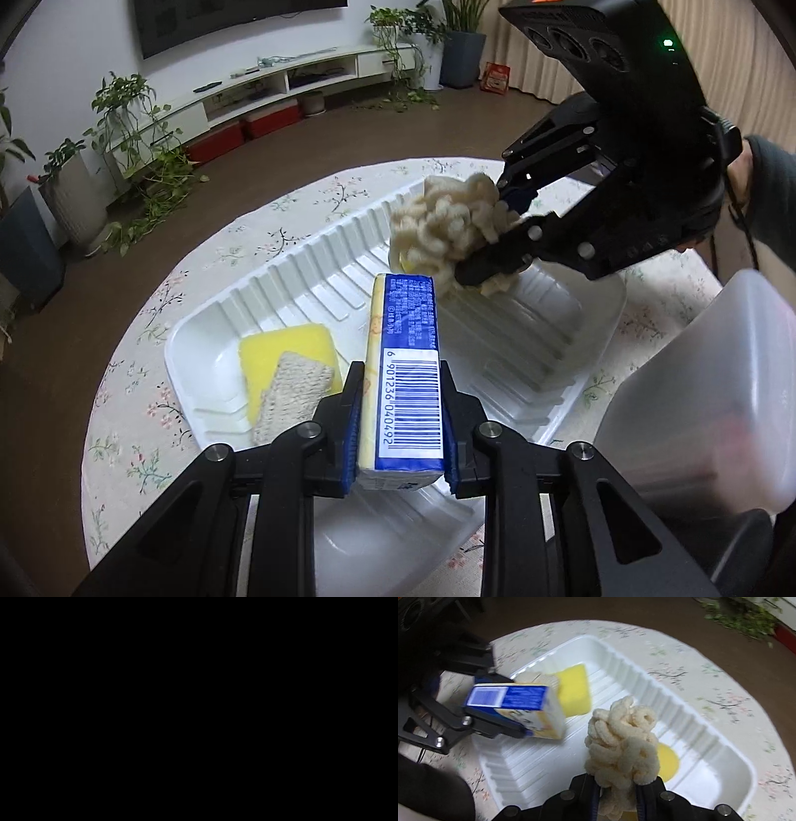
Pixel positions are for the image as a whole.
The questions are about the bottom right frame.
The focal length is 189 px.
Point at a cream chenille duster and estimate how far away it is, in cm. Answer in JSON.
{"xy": [625, 739], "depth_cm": 10.2}
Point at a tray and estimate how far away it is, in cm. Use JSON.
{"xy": [678, 702], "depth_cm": 17.8}
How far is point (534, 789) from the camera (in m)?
0.163
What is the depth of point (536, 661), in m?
0.220
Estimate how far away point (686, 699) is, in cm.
21.4
